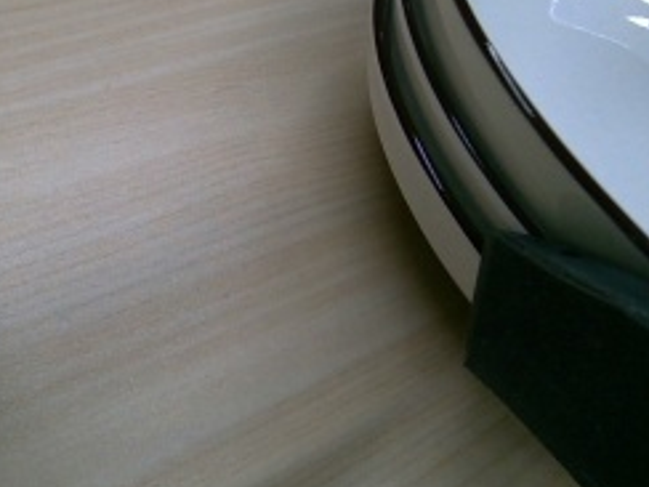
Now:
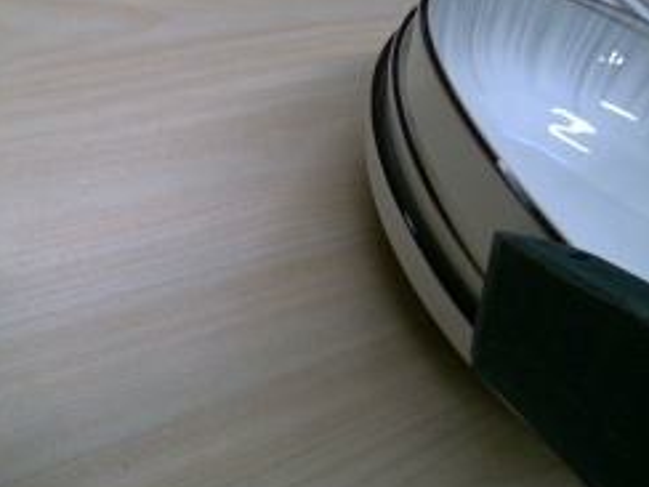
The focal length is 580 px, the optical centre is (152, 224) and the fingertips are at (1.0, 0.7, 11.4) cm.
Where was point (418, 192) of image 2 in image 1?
[447, 141]
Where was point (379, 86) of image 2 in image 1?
[382, 10]
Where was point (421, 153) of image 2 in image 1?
[448, 88]
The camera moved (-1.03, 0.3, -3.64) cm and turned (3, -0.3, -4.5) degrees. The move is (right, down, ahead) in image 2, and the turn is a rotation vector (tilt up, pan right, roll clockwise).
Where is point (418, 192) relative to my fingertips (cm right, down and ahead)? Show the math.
In image 1: (447, 141)
Lens distortion: small
With the camera's turn undone = (447, 141) rotated by (-3, 0.3, 4.5) degrees = (454, 195)
Shift in x = 454 - 418 = 36 px
Pixels from centre = 454 - 152 = 302 px
Depth = (focal length · move right - pixels from centre · move ahead) / shift = (580 · (-1.03) - 302 · (-3.64)) / 36 = (-597.4 - (-1099.28)) / 36 = 501.88 / 36 = 13.9 cm
Right of the camera = (x - centre x) · depth / focal length = (418 - 152) · 13.9 / 580 = 6.4 cm
Down from the camera = (y - centre y) · depth / focal length = (192 - 224) · 13.9 / 580 = -0.8 cm
From the fingertips = (right, down, depth) - fingertips = (6.4, -0.8, 13.9) - (1.0, 0.7, 11.4) = (5.4, -1.5, 2.5) cm
Between the fingers? no
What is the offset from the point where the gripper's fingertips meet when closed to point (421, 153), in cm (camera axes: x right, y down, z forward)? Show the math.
In image 1: (448, 88)
Lens distortion: small
With the camera's turn undone = (448, 88) rotated by (-3, 0.3, 4.5) degrees = (457, 143)
Shift in x = 457 - 421 = 36 px
Pixels from centre = 457 - 152 = 305 px
Depth = (focal length · move right - pixels from centre · move ahead) / shift = (580 · (-1.03) - 305 · (-3.64)) / 36 = (-597.4 - (-1110.2)) / 36 = 512.8 / 36 = 14.2 cm
Right of the camera = (x - centre x) · depth / focal length = (421 - 152) · 14.2 / 580 = 6.6 cm
Down from the camera = (y - centre y) · depth / focal length = (153 - 224) · 14.2 / 580 = -1.7 cm
From the fingertips = (right, down, depth) - fingertips = (6.6, -1.7, 14.2) - (1.0, 0.7, 11.4) = (5.6, -2.4, 2.8) cm
Between the fingers? no
